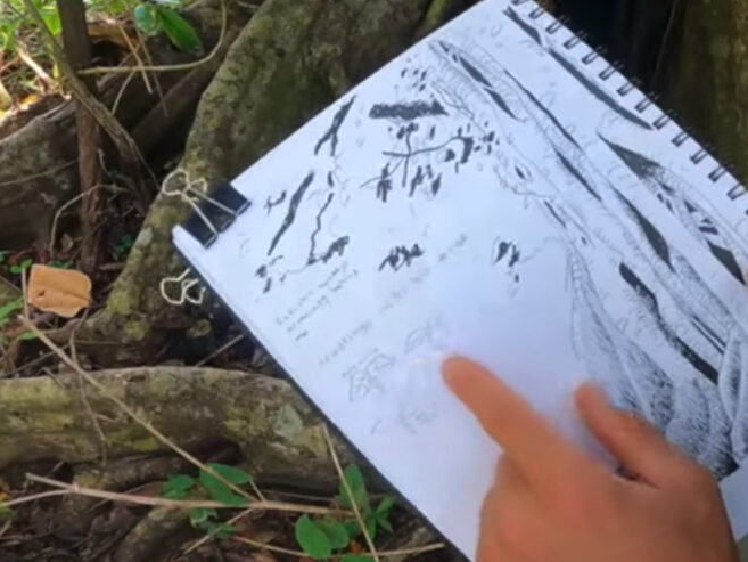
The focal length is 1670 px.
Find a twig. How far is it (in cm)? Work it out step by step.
Position in the image: (171, 503)
Opposite edges: (25, 475), (333, 512)
Size in pixels = sqrt((333 - 25)^2 + (512 - 475)^2) = 310 px
Physical size: about 21.2 cm
Distance from the camera = focal length * physical size / size in pixels = 1670 * 21.2 / 310 = 114.2 cm
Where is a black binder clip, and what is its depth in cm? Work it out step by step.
Position in the image: (205, 205)
Opposite edges: (166, 177), (231, 224)
Size in pixels = sqrt((231 - 166)^2 + (224 - 177)^2) = 80 px
Physical size: about 4.1 cm
Distance from the camera = focal length * physical size / size in pixels = 1670 * 4.1 / 80 = 85.6 cm
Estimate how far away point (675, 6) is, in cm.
124.7
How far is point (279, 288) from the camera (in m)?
0.843
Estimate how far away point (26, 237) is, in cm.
146.6
